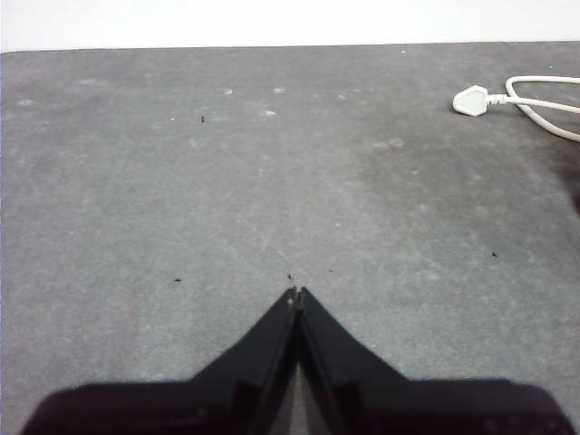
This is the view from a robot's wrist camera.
The spot at pixel [270, 215] has a depth from the camera of 317 mm.
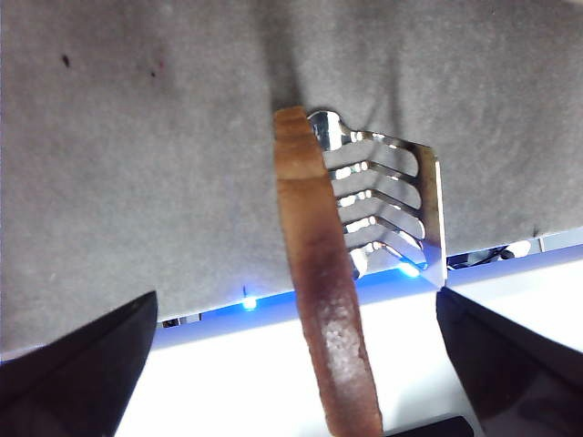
The spot at pixel [261, 98] has a depth from the camera of 226 mm.
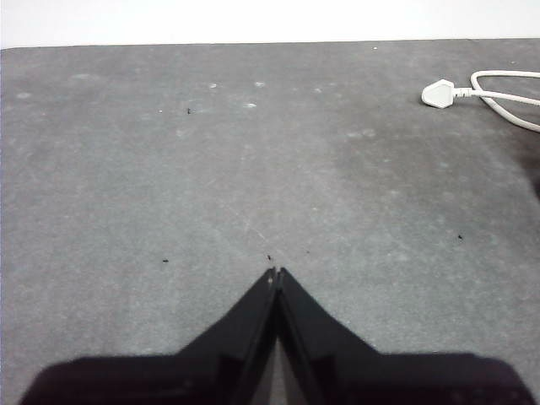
The spot at pixel [262, 196] has a depth from the camera of 321 mm.
